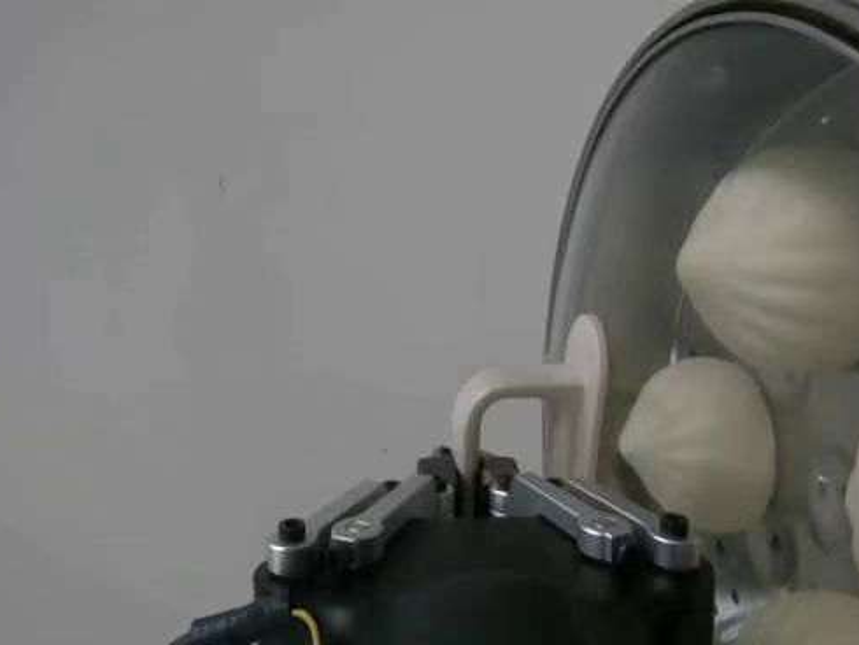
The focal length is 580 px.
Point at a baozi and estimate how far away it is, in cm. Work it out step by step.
Location: (793, 255)
Opposite edges: (788, 368), (799, 145)
Size in pixels = √((799 - 788)² + (368 - 145)²) = 223 px
Physical size ≈ 7.5 cm
Depth = focal length × physical size / size in pixels = 580 × 7.5 / 223 = 19.5 cm
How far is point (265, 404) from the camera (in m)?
0.496
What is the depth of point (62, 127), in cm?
47.1
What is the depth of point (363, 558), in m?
0.157
